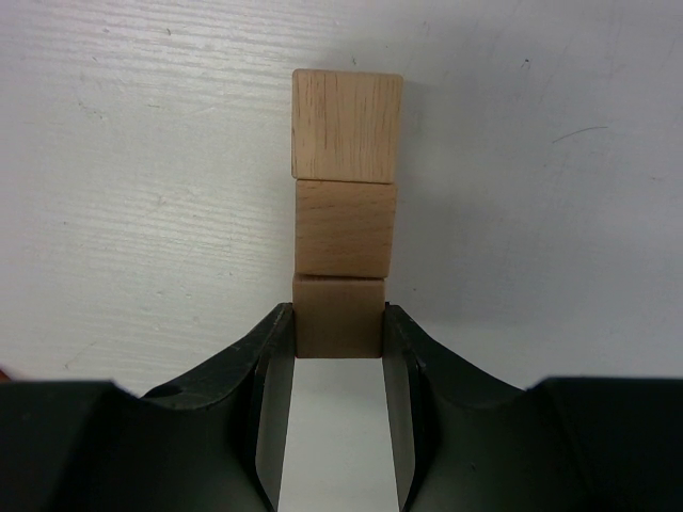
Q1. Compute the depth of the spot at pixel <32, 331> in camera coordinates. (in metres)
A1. 0.173

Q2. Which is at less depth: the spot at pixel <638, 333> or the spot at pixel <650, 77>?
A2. spot at pixel <650, 77>

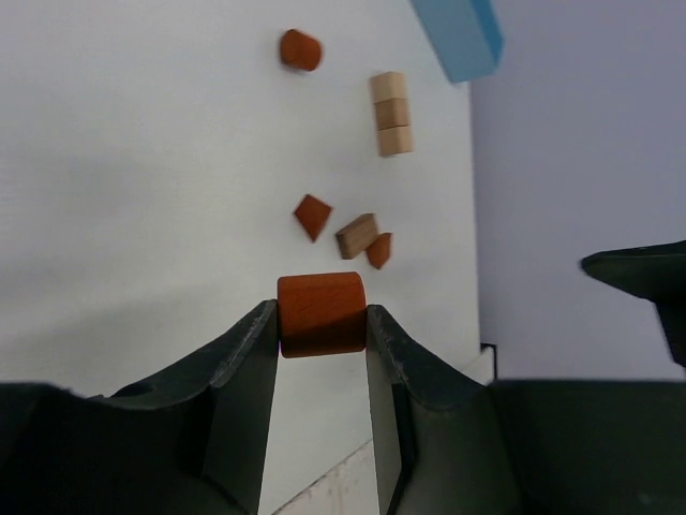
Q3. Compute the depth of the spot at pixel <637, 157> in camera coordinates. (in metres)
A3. 0.621

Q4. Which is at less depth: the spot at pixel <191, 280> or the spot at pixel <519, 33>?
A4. spot at pixel <191, 280>

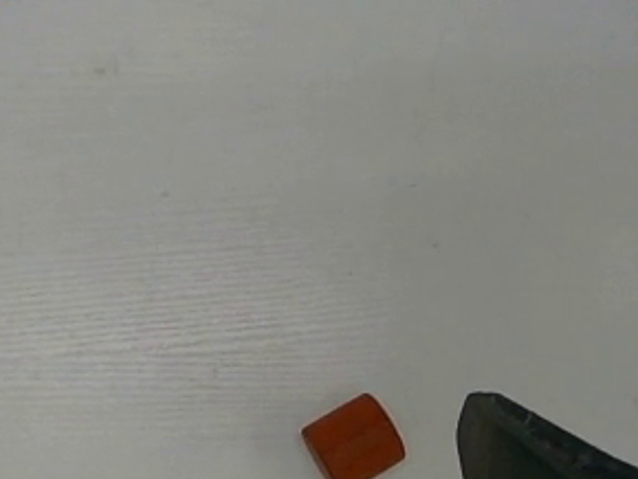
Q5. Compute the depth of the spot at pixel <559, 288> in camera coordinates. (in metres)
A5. 0.357

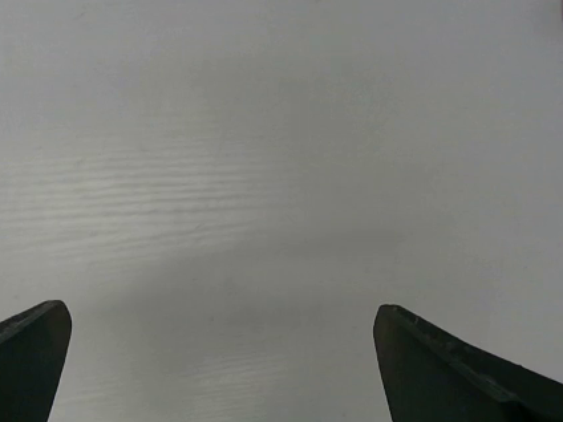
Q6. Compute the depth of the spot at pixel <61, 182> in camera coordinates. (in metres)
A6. 0.290

